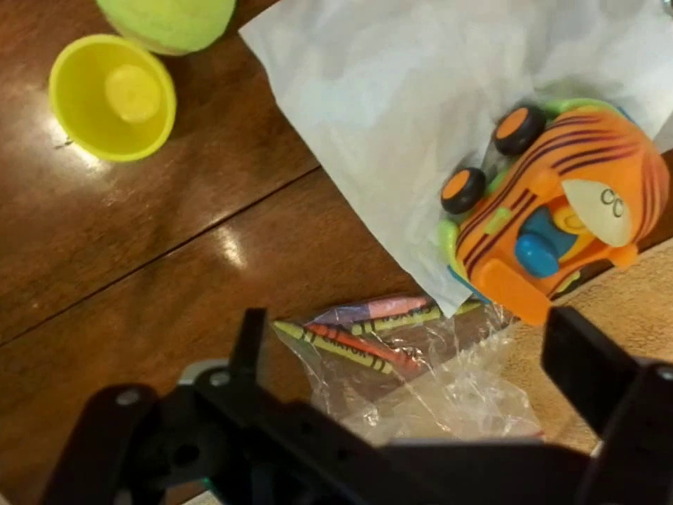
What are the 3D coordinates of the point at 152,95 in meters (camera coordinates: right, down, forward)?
(-0.096, -0.082, 0.265)

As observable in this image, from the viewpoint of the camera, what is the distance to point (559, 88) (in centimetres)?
27.7

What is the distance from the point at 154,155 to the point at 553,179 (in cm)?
20.8

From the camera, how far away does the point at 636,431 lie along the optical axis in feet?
0.301

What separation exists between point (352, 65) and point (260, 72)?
49 mm

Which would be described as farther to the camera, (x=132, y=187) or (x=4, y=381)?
(x=4, y=381)

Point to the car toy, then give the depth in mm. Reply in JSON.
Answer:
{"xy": [562, 196], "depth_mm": 258}

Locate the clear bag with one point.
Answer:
(457,375)

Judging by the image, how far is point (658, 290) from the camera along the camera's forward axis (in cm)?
33.1

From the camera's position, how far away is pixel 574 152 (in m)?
0.250

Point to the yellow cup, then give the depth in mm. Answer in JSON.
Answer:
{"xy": [113, 99], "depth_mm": 264}

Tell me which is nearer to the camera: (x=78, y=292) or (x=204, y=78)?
(x=204, y=78)

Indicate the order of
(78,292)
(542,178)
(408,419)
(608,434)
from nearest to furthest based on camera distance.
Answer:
(608,434) < (542,178) < (78,292) < (408,419)

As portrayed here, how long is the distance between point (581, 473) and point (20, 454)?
38.9cm

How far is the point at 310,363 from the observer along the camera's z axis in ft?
1.093

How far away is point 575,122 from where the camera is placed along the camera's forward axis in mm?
259

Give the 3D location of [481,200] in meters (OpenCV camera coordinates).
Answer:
(0.079, -0.028, 0.286)

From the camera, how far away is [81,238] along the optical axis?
0.294 meters

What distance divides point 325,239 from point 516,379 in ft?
0.536

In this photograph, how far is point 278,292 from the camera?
0.320 meters
